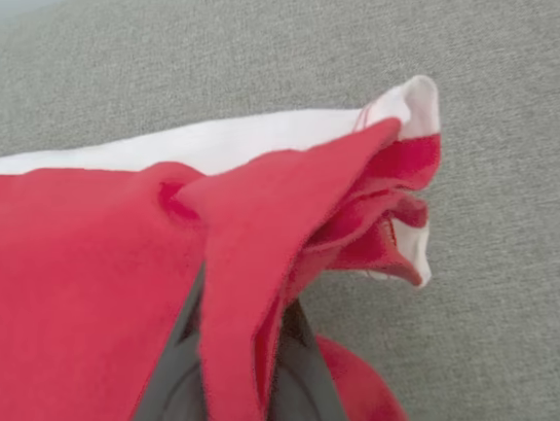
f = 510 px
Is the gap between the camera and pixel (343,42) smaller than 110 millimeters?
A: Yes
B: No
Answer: B
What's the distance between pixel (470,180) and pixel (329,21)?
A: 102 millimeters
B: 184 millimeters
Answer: A
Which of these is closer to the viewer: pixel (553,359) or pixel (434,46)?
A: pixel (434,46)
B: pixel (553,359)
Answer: B
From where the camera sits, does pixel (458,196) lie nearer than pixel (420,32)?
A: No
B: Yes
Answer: B
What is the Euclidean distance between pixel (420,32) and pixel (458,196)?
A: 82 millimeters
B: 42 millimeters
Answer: A
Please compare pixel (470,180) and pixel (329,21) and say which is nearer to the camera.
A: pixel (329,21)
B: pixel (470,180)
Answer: B
